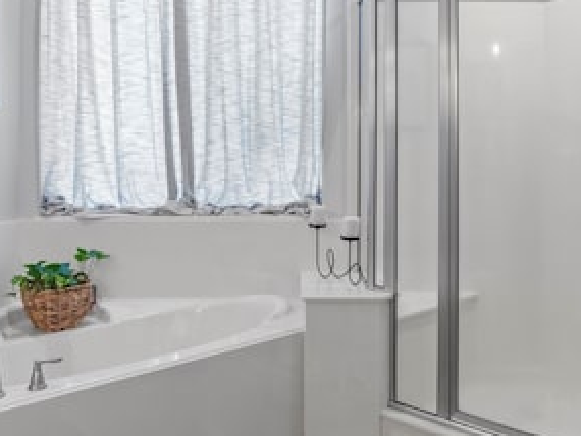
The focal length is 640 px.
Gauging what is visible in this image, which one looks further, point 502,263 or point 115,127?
point 115,127

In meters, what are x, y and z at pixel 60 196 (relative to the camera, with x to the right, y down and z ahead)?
(-1.13, -0.11, 3.19)

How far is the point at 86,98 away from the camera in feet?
10.3

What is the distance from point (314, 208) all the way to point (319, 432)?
3.31 feet

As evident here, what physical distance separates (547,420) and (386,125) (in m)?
1.25

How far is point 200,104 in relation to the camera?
3171 millimetres

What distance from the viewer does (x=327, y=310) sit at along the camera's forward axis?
2553 millimetres

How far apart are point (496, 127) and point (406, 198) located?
17.3 inches

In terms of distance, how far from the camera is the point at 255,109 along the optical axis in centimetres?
316

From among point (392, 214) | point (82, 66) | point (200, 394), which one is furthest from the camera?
point (82, 66)

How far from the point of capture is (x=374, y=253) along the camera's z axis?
271cm

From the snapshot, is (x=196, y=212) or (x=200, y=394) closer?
(x=200, y=394)

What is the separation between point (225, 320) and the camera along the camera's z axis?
3107 mm

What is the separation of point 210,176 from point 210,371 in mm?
1207

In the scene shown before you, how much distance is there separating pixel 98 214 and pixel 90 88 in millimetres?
619

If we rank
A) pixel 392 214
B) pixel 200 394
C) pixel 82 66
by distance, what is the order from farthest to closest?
1. pixel 82 66
2. pixel 392 214
3. pixel 200 394

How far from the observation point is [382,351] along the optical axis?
257 cm

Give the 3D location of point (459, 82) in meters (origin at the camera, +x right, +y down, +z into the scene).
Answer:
(0.63, -0.51, 2.37)

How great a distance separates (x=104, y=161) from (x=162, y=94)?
43 centimetres

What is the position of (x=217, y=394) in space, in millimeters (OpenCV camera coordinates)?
(-252, 609, 2270)

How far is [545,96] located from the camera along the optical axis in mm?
2427

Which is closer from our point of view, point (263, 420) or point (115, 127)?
point (263, 420)

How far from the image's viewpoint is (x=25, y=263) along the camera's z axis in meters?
3.14
